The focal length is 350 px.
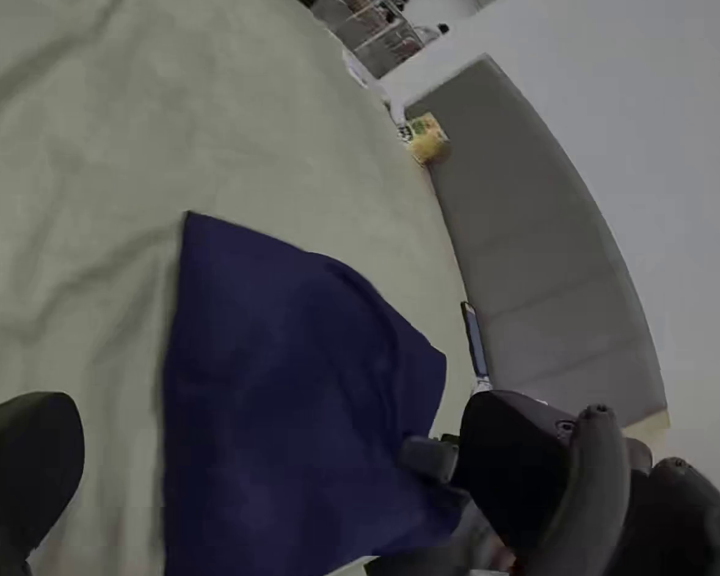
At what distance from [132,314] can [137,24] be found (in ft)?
0.903

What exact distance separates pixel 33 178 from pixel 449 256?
0.788 m

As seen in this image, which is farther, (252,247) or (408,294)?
(408,294)

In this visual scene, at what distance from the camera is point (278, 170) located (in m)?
0.324

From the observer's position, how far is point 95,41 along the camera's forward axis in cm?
16.6

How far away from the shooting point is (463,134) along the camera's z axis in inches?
37.54

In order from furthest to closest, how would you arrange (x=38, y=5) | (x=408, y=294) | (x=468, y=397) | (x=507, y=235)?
(x=507, y=235)
(x=468, y=397)
(x=408, y=294)
(x=38, y=5)

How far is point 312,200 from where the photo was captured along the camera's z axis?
36.0cm

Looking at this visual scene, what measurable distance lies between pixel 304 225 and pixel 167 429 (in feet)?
0.744

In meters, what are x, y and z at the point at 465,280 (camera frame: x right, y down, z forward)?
(0.260, -0.014, 0.846)

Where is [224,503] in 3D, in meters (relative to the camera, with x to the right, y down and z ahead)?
(-0.065, 0.120, 0.158)

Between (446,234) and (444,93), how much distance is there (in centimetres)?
53.0

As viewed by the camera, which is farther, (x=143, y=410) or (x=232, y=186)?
(x=232, y=186)

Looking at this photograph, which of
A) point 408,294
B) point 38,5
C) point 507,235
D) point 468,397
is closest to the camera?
point 38,5

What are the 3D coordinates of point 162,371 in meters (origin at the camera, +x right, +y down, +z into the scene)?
(-0.104, 0.050, 0.166)

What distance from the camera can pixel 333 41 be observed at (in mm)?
793

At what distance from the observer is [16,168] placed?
11.0 centimetres

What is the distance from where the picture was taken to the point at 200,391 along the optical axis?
0.176 m

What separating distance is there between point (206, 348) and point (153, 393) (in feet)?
0.136

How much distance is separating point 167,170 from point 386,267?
0.310 m

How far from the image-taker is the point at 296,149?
1.209ft

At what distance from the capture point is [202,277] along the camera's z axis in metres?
0.198

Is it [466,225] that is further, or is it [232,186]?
[466,225]
